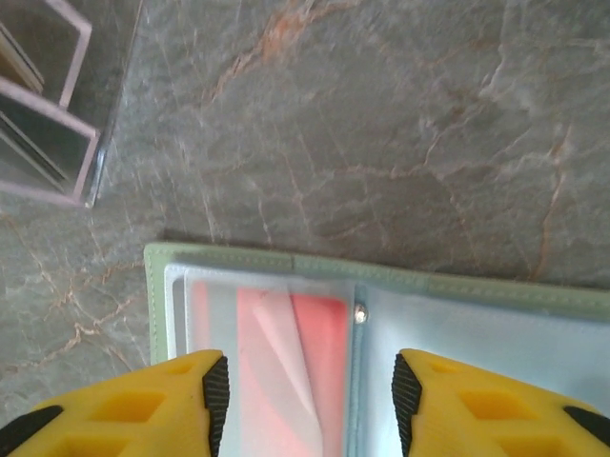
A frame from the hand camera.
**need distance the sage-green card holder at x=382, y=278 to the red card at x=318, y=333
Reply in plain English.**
That's roughly 2.7cm.

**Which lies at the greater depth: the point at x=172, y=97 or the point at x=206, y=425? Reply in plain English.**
The point at x=172, y=97 is the more distant one.

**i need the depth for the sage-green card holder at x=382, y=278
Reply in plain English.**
11.5cm or so.

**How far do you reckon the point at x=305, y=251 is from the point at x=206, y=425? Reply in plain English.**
Estimated: 6.0cm.

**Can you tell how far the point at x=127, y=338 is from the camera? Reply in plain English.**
It's about 15.8cm away.

